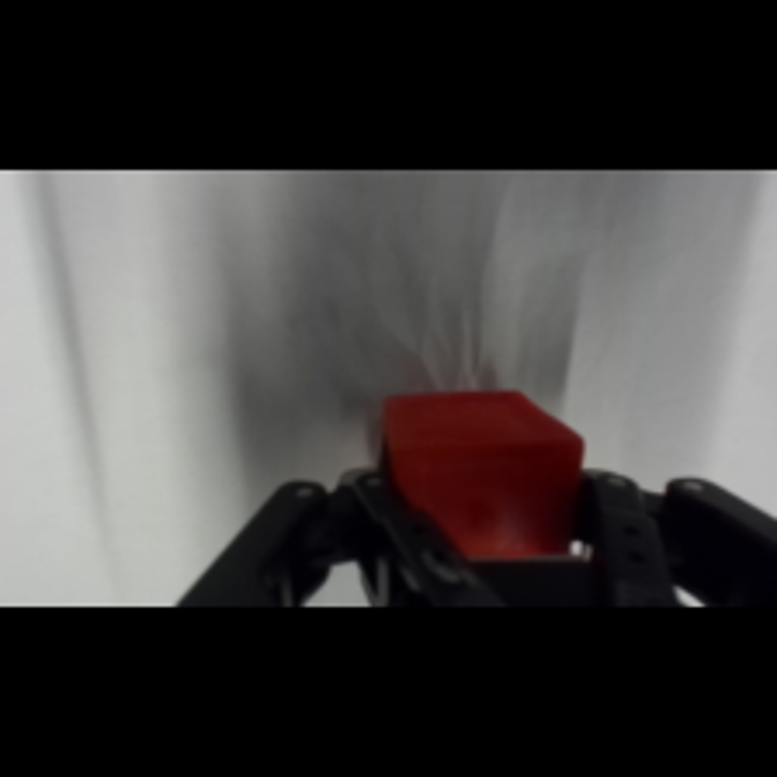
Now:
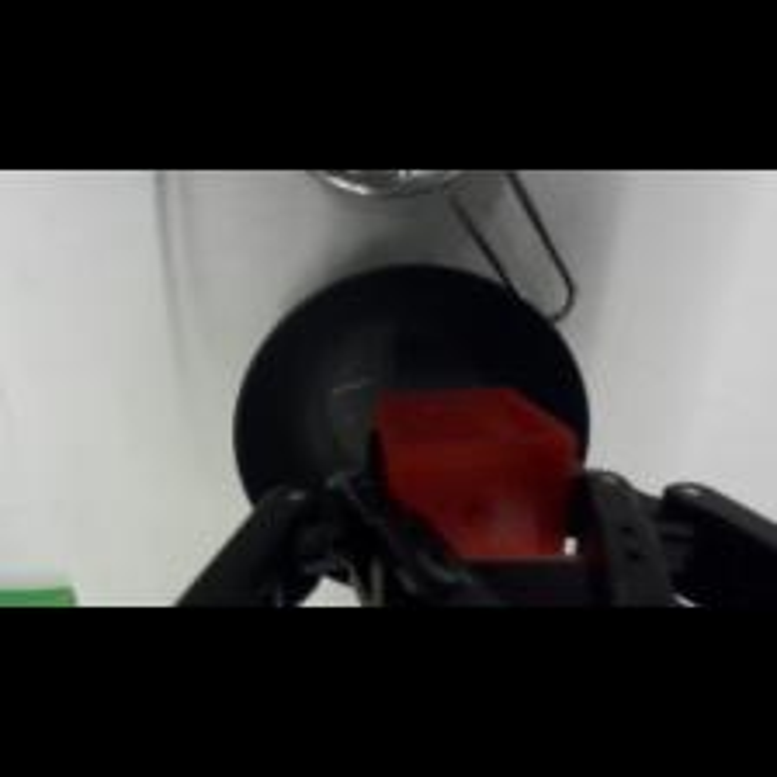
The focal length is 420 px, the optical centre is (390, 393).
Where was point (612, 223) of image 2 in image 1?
out of view
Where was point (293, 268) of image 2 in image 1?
out of view
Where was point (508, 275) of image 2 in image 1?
out of view
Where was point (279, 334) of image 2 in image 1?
out of view
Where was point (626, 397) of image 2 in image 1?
out of view
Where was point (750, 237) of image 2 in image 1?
out of view
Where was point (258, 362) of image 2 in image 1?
out of view
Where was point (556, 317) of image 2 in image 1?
out of view
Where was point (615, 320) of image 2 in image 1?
out of view
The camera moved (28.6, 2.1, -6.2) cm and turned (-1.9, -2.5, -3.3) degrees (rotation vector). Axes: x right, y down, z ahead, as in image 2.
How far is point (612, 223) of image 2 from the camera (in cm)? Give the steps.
In image 1: out of view, so can't triangulate
Estimated depth ~ 23.8 cm
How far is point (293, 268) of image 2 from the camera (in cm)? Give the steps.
In image 1: out of view, so can't triangulate
Estimated depth ~ 24.0 cm
